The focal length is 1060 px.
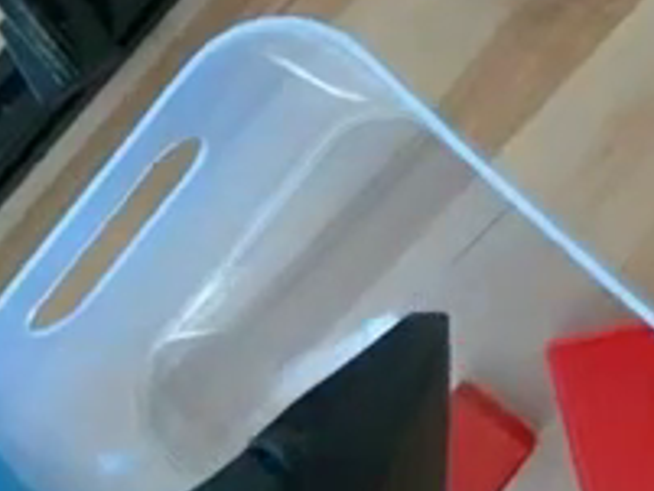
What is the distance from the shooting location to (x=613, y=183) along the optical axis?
26.7cm

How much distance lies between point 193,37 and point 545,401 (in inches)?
5.48

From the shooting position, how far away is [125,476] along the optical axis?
1.032 ft

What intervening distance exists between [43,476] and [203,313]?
0.07 m

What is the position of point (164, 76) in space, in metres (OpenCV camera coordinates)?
(-0.044, -0.048, 0.304)

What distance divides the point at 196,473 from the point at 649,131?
157mm

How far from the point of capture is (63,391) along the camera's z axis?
0.32 metres

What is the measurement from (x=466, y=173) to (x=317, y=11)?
0.200 feet

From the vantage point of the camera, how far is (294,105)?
0.960ft

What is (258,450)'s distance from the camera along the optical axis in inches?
3.03

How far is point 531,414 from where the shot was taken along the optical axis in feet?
0.91

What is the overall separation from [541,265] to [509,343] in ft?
0.07

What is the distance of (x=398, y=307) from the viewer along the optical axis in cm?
28.7

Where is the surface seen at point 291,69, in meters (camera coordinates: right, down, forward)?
(-0.009, -0.048, 0.291)

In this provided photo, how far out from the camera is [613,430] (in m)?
0.26

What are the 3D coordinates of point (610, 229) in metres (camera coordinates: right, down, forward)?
(0.074, -0.004, 0.268)

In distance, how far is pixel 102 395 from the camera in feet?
1.03

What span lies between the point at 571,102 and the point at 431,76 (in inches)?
1.51
